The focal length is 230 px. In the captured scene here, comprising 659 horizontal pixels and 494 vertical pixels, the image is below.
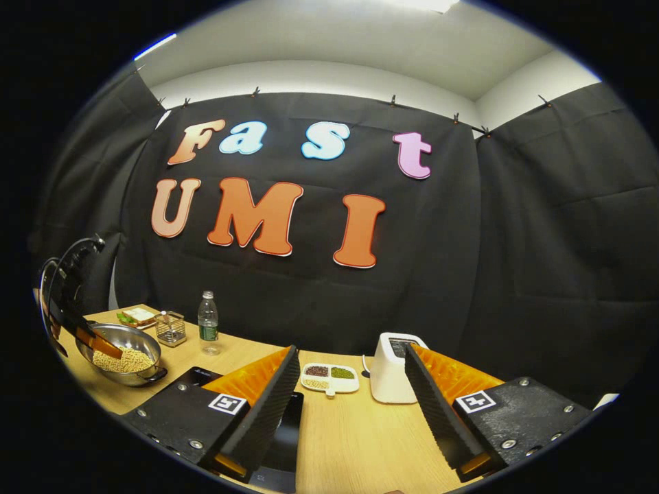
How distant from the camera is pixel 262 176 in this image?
82.2 centimetres

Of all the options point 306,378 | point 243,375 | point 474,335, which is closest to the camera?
point 243,375

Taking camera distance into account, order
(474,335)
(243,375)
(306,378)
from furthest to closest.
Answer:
(474,335)
(306,378)
(243,375)

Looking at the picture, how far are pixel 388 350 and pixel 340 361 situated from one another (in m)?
0.249

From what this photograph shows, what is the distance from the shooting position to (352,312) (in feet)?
2.661

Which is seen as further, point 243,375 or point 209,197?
point 209,197

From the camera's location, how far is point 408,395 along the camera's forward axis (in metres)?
0.375

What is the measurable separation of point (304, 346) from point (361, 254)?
1.582 ft

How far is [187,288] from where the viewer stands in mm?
807

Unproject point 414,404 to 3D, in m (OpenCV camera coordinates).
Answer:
(0.192, 0.432, 0.367)

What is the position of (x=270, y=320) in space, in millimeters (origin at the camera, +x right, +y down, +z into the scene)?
(-241, 328, 806)

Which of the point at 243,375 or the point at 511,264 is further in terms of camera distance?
the point at 511,264

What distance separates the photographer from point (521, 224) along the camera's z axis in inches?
24.17

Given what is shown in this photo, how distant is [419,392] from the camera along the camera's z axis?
0.310 ft

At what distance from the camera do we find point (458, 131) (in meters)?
0.851

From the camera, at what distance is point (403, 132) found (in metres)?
0.841

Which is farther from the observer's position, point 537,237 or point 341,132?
point 341,132

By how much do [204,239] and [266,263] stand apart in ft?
1.007

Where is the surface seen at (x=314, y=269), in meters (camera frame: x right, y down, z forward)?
(-0.058, 0.094, 0.813)

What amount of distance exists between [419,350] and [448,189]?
0.916 meters

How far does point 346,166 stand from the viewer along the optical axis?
0.825 m

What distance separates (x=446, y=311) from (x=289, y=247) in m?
0.718

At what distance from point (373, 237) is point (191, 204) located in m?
0.804
